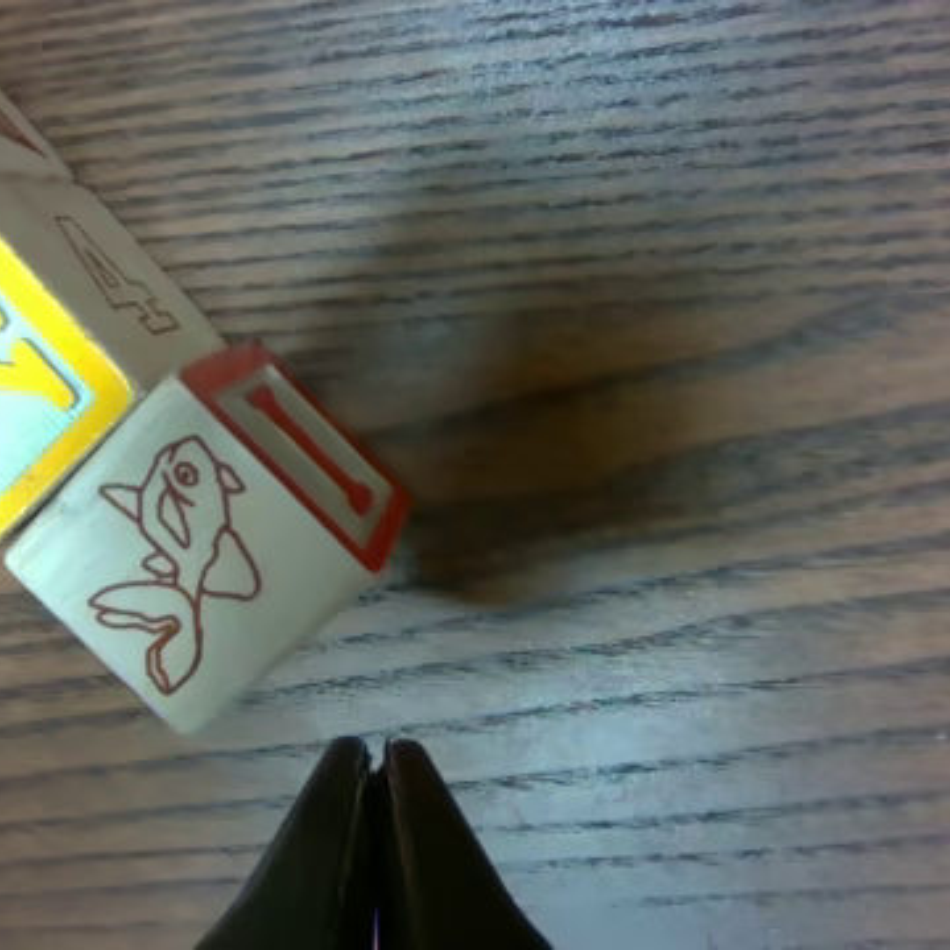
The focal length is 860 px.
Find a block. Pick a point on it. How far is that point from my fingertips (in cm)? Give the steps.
Where the fingertips would meet: pixel (371, 785), depth ≈ 9.5 cm
Block: pixel (212, 537), depth ≈ 8.9 cm
Ahead = object depth − fingertip depth = 8.9 − 9.5 = -0.6 cm
Right of the fingertips ≈ -1.6 cm
Down from the fingertips ≈ -2.8 cm
Distance = √(ahead² + right² + down²) = √((-0.6)² + (-1.6)² + (-2.8)²) = 3.3 cm
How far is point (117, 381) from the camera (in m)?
0.086
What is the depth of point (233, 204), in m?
0.110
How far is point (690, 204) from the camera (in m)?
0.101
